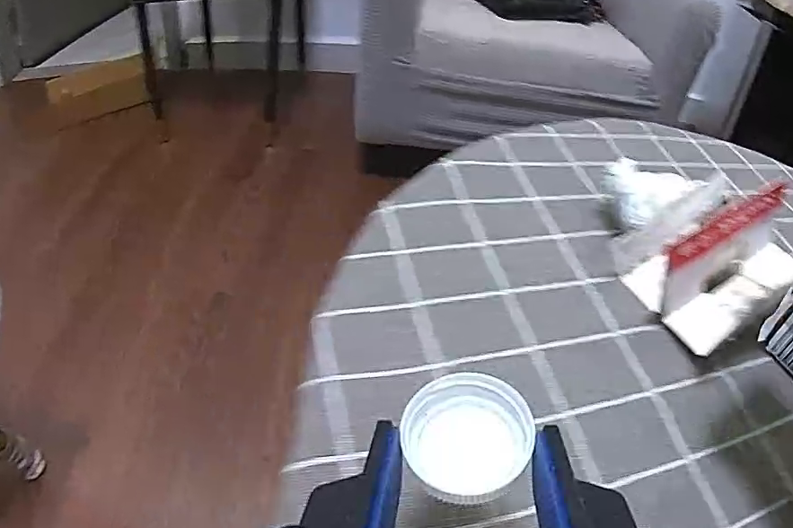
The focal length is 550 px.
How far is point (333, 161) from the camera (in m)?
1.218
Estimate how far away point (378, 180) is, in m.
1.187
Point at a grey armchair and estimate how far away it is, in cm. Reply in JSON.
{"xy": [516, 39], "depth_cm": 96.2}
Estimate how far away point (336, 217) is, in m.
1.075
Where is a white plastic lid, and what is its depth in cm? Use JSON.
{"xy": [467, 449], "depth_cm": 12.1}
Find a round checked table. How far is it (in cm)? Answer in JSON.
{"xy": [651, 514], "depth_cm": 17.3}
